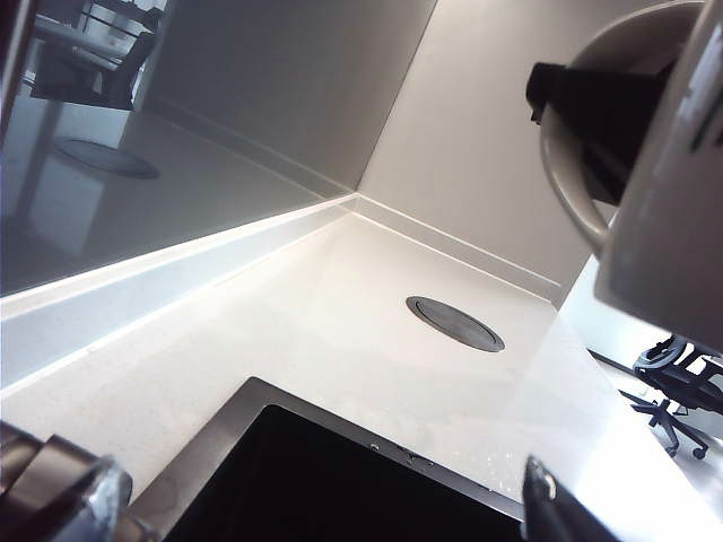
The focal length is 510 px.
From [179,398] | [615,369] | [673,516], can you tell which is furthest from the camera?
[615,369]

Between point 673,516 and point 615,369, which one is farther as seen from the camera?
point 615,369

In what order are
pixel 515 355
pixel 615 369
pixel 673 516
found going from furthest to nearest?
pixel 615 369 → pixel 515 355 → pixel 673 516

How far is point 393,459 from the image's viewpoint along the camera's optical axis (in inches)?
15.28

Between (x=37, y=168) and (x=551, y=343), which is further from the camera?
(x=551, y=343)

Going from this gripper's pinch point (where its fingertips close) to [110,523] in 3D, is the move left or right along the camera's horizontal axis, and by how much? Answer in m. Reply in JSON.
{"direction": "left", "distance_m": 0.037}

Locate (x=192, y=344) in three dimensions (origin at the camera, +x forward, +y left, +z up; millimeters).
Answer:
(436, 151, -62)

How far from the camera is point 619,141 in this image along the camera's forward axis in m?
0.16

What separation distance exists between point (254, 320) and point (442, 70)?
934 mm

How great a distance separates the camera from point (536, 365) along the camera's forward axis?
0.79 metres

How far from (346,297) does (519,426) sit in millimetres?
289

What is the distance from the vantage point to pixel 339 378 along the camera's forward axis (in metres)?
0.49

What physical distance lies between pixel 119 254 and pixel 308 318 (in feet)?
0.78

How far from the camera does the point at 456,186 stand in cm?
129.8

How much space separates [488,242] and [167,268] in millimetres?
993

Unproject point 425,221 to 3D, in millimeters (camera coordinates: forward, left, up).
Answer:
(1330, -141, 131)

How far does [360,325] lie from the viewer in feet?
2.12

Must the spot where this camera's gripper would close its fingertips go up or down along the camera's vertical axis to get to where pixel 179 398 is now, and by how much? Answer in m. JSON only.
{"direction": "down", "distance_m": 0.050}

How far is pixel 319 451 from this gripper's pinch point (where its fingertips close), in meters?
0.31

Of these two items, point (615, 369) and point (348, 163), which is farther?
point (615, 369)

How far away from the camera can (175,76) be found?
37.9 centimetres

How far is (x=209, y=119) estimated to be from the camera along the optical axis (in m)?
0.46

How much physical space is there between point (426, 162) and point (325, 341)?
33.19 inches

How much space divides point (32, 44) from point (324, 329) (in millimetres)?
398

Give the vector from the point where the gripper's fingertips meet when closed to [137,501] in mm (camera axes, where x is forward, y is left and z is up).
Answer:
(166, 109, -79)

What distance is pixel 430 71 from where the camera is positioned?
4.079ft

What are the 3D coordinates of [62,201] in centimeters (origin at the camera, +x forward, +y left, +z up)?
(31.8, 19.0, 4.4)
